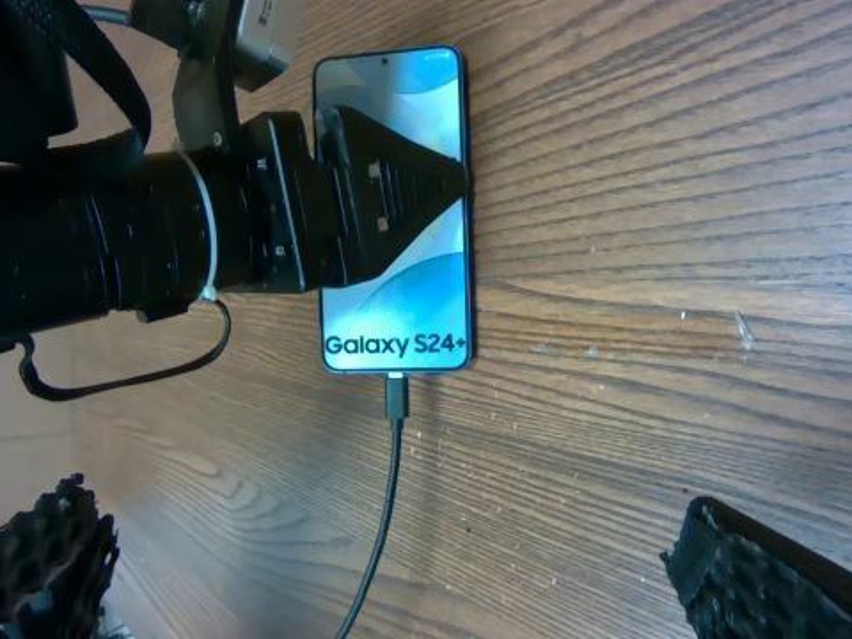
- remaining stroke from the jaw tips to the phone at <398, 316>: 187 mm
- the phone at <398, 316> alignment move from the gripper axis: left: 4 mm; down: 47 mm
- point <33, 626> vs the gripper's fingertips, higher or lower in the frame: lower
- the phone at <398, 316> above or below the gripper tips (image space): above
